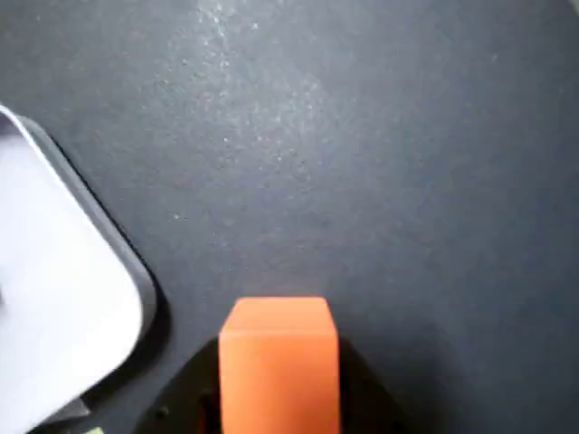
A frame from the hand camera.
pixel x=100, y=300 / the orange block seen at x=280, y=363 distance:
72 millimetres
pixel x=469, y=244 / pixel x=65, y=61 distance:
151 millimetres
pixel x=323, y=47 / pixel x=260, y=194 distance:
53 millimetres
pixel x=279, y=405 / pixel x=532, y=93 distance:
126 millimetres
